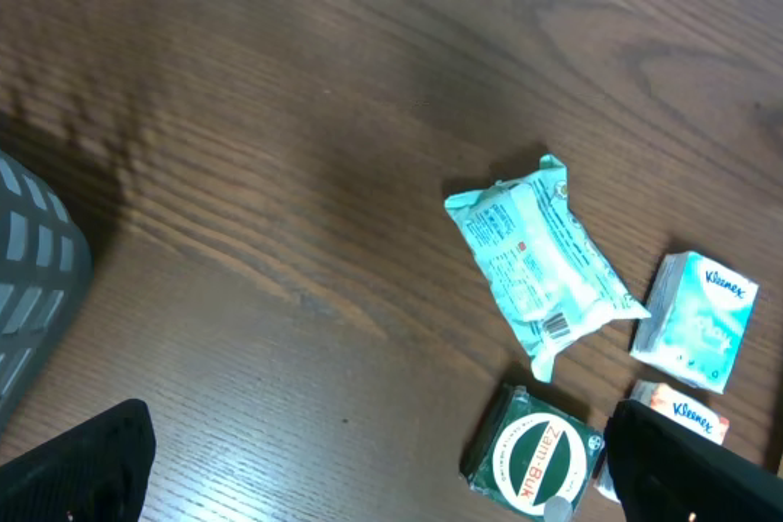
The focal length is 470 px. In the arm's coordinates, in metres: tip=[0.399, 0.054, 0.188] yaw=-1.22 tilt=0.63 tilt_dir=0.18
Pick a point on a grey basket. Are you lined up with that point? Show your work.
Grey basket: pixel (0, 266)
Going straight down, the gripper lands at: (335, 368)
Offset right in the image: about -0.133 m
Offset up in the image: about 0.043 m
Image right, in the arm's axes = (cos(yaw), sin(yaw)) = (cos(-1.22), sin(-1.22)) = (0.344, -0.939)
Image up, in the arm's axes = (-sin(yaw), cos(yaw)) = (0.939, 0.344)
Move = offset right * image right + offset up * image up = -0.133 * (0.344, -0.939) + 0.043 * (0.939, 0.344) = (-0.005, 0.140) m
Target = tip + move = (0.399, 0.054) + (-0.005, 0.140) = (0.394, 0.194) m
Length of the move = sqrt((-0.005)^2 + 0.140^2) = 0.140 m
Lined up (within 0.02 m)? 0.140 >= 0.02, so no
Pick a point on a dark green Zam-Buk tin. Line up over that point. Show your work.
Dark green Zam-Buk tin: pixel (535, 450)
Going straight down, the gripper lands at: (335, 368)
Offset right in the image: about 0.115 m
Offset up in the image: about -0.044 m
Image right, in the arm's axes = (cos(yaw), sin(yaw)) = (cos(-1.22), sin(-1.22)) = (0.344, -0.939)
Image up, in the arm's axes = (-sin(yaw), cos(yaw)) = (0.939, 0.344)
Move = offset right * image right + offset up * image up = 0.115 * (0.344, -0.939) + (-0.044) * (0.939, 0.344) = (-0.002, -0.123) m
Target = tip + move = (0.399, 0.054) + (-0.002, -0.123) = (0.397, -0.069) m
Length of the move = sqrt((-0.002)^2 + (-0.123)^2) = 0.123 m
Lined up already (within 0.02 m)? 0.123 >= 0.02, so no
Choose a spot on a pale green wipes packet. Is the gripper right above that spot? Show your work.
Pale green wipes packet: pixel (561, 295)
Going straight down, the gripper lands at: (335, 368)
Offset right in the image: about 0.128 m
Offset up in the image: about 0.045 m
Image right, in the arm's axes = (cos(yaw), sin(yaw)) = (cos(-1.22), sin(-1.22)) = (0.344, -0.939)
Image up, in the arm's axes = (-sin(yaw), cos(yaw)) = (0.939, 0.344)
Move = offset right * image right + offset up * image up = 0.128 * (0.344, -0.939) + 0.045 * (0.939, 0.344) = (0.086, -0.105) m
Target = tip + move = (0.399, 0.054) + (0.086, -0.105) = (0.485, -0.051) m
Length of the move = sqrt(0.086^2 + (-0.105)^2) = 0.136 m
Lined up (within 0.02 m)? 0.136 >= 0.02, so no
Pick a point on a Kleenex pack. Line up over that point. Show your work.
Kleenex pack: pixel (702, 296)
Going straight down, the gripper lands at: (335, 368)
Offset right in the image: about 0.221 m
Offset up in the image: about 0.046 m
Image right, in the arm's axes = (cos(yaw), sin(yaw)) = (cos(-1.22), sin(-1.22)) = (0.344, -0.939)
Image up, in the arm's axes = (-sin(yaw), cos(yaw)) = (0.939, 0.344)
Move = offset right * image right + offset up * image up = 0.221 * (0.344, -0.939) + 0.046 * (0.939, 0.344) = (0.119, -0.192) m
Target = tip + move = (0.399, 0.054) + (0.119, -0.192) = (0.518, -0.138) m
Length of the move = sqrt(0.119^2 + (-0.192)^2) = 0.226 m
Lined up already (within 0.02 m)? 0.226 >= 0.02, so no
